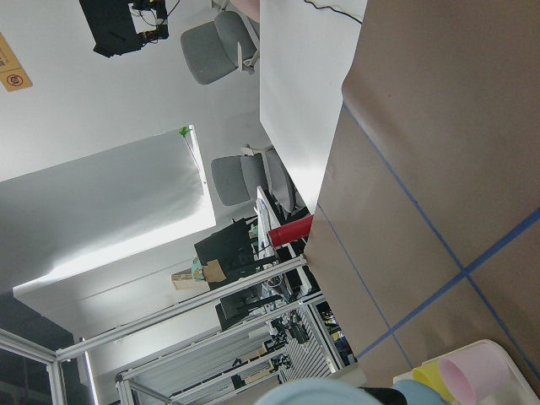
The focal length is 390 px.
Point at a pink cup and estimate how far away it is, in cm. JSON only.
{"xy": [475, 371], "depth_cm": 56.0}
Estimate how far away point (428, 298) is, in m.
0.75
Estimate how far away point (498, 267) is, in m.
0.54
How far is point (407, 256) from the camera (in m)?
0.76
